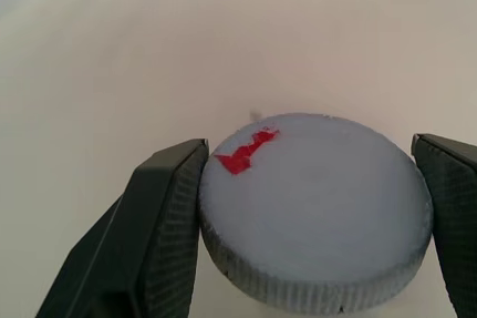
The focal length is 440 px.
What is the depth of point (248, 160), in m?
0.091
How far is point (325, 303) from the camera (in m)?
0.071
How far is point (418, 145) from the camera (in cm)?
9.4
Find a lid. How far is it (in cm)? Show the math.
Pixel: (314, 209)
Opposite edges: (199, 205), (432, 223)
Size in pixels = √((432 - 199)² + (223 - 205)²) = 234 px
Physical size ≈ 4.4 cm
Distance = focal length × physical size / size in pixels = 440 × 4.4 / 234 = 8.3 cm
